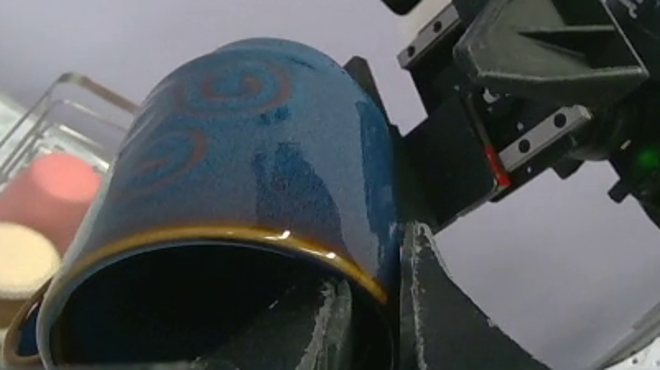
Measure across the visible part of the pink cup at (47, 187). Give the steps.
Real size ≈ 6.3 cm
Edge pixels: (28, 225), (66, 153)
Apparent size = sqrt((66 - 28)^2 + (225 - 153)^2) = 81 px
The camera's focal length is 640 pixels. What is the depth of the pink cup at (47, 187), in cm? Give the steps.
Depth = focal length * real size / apparent size = 640 * 6.3 / 81 = 49.8 cm
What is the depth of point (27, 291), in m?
0.429
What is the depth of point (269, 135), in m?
0.118
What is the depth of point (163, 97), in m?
0.132
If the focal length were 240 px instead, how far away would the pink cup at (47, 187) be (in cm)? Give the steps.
Depth = focal length * real size / apparent size = 240 * 6.3 / 81 = 18.7 cm
